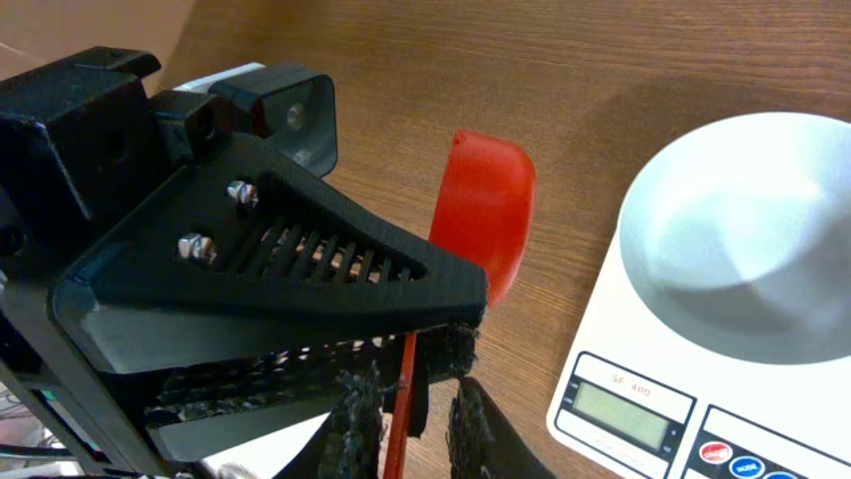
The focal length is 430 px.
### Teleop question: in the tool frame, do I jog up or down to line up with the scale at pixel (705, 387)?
Down

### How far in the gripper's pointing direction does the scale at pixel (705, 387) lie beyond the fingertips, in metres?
0.116m

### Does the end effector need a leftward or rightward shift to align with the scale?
Right

